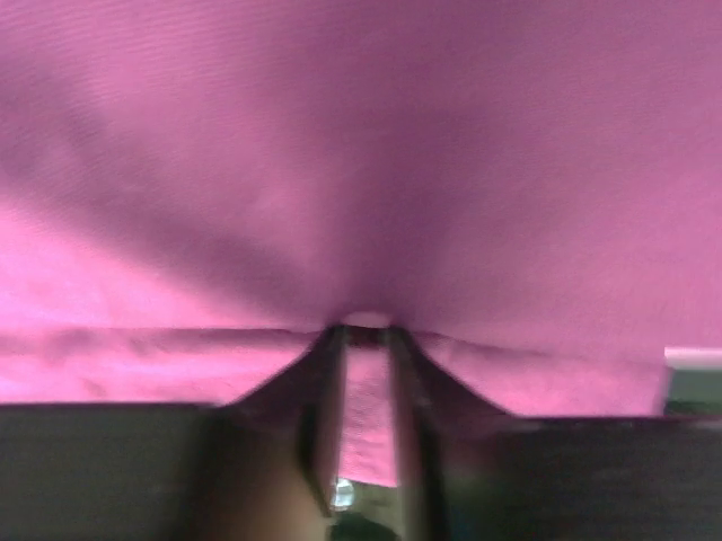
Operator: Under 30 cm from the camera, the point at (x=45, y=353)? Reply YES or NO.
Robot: YES
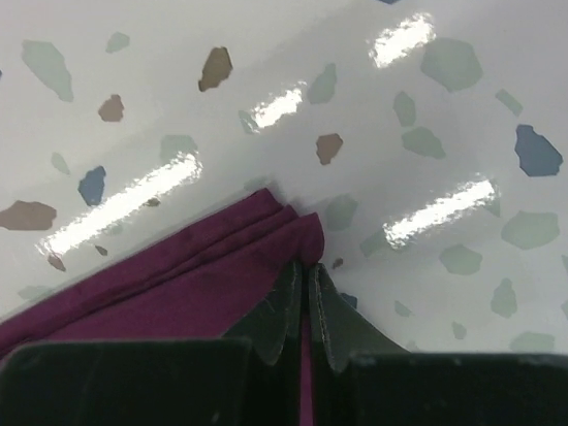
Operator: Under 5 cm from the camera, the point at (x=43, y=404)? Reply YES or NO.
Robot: YES
